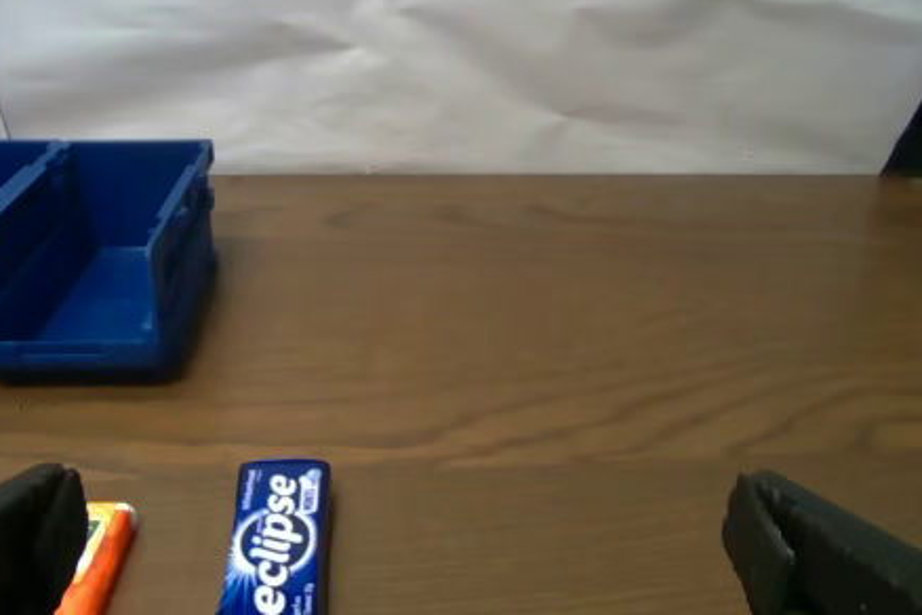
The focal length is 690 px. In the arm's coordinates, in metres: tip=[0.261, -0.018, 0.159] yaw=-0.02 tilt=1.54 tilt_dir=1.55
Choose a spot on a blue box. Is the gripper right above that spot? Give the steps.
Blue box: at (270, 546)
Spot straight below the gripper: below the image
Error right in the image ≈ -0.052 m
Error up in the image ≈ 0.096 m
Image right, in the arm's axes = (cos(yaw), sin(yaw)) = (cos(-0.02), sin(-0.02)) = (1.000, -0.020)
Image up, in the arm's axes = (-sin(yaw), cos(yaw)) = (0.020, 1.000)
Move = error right × image right + error up × image up = -0.052 × (1.000, -0.020) + 0.096 × (0.020, 1.000) = (-0.050, 0.097) m
Goal = tip + move = (0.261, -0.018) + (-0.050, 0.097) = (0.211, 0.079) m
Distance to move = √((-0.050)² + 0.097²) = 0.109 m
Lined up (within 0.02 m)? 0.109 ≥ 0.02, so no
